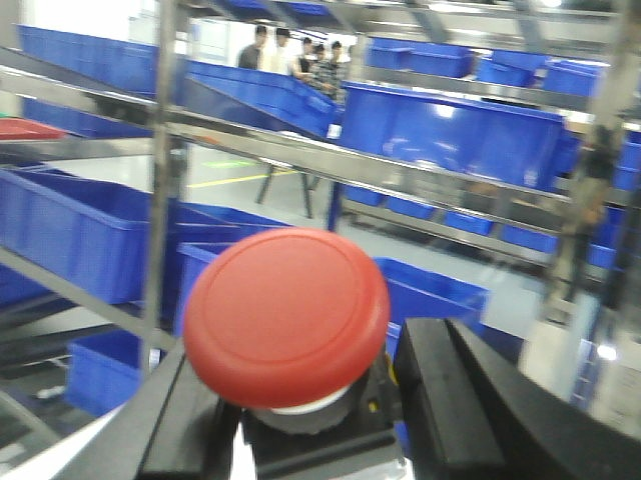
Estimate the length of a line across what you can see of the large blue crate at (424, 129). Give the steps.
Physical size: about 44.1 cm
Opposite edges: (344, 115), (555, 152)
Size in the image = sqrt((555 - 344)^2 + (152 - 115)^2) = 214 px
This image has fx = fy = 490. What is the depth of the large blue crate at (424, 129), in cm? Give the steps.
Distance = focal length * physical size / size in the image = 490 * 44.1 / 214 = 101.0 cm
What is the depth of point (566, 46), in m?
1.116
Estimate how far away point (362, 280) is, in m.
0.089
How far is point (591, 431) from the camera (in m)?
0.070
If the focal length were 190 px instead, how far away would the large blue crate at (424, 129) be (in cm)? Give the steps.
Distance = focal length * physical size / size in the image = 190 * 44.1 / 214 = 39.2 cm
